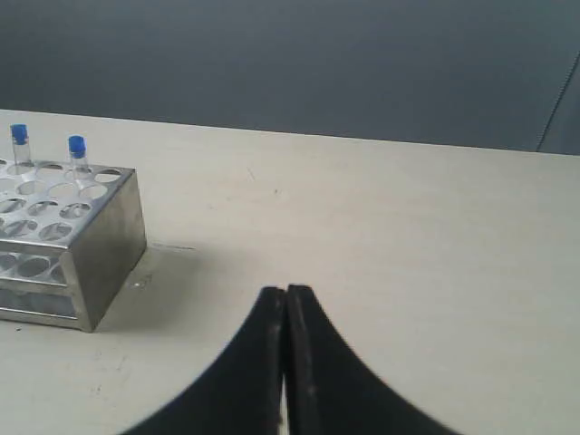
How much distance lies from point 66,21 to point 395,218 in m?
0.844

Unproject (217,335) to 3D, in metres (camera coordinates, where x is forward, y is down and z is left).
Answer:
(0.350, 0.108, 0.056)

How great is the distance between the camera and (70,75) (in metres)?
1.028

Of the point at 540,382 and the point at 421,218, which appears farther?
the point at 421,218

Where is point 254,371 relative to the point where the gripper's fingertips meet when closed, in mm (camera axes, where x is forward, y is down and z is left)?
(-44, -2, 5)

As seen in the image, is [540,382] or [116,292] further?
[116,292]

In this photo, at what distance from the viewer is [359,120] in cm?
95.9

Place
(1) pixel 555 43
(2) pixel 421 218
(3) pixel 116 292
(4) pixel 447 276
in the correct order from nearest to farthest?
(3) pixel 116 292 → (4) pixel 447 276 → (2) pixel 421 218 → (1) pixel 555 43

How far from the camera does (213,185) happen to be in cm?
54.5

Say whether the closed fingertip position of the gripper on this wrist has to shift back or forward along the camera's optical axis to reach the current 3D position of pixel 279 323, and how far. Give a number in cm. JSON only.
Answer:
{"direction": "back", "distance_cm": 2.5}

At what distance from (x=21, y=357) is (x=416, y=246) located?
1.166 ft

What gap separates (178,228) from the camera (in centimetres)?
46.5

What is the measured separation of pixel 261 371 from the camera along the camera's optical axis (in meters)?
0.077

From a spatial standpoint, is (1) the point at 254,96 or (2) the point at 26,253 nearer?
(2) the point at 26,253

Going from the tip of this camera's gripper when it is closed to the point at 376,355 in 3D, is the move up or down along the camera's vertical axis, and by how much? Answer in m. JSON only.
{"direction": "down", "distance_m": 0.088}

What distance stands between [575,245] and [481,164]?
0.596 ft

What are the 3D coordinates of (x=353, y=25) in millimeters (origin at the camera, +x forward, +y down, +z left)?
(867, -332, -126)

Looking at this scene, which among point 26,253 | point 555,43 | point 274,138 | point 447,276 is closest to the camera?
point 26,253

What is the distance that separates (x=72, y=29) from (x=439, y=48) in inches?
29.91

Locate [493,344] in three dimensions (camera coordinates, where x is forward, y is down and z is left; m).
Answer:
(0.354, 0.116, -0.161)

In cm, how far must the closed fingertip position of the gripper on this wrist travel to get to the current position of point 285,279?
29.0

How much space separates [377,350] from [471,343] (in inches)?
3.03

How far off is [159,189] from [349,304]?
272 millimetres

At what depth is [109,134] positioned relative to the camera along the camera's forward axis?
0.656 metres

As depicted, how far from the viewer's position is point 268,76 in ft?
3.076

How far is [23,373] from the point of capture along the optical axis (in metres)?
0.315

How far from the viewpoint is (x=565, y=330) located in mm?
370
